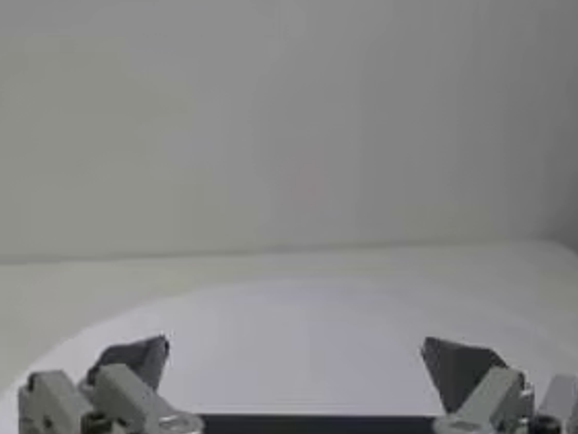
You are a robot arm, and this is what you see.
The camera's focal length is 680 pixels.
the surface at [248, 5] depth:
60.3 centimetres
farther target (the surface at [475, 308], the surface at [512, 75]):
the surface at [512, 75]
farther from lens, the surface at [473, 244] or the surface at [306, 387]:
the surface at [473, 244]
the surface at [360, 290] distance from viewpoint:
50.2 centimetres
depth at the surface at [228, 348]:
44.6 centimetres
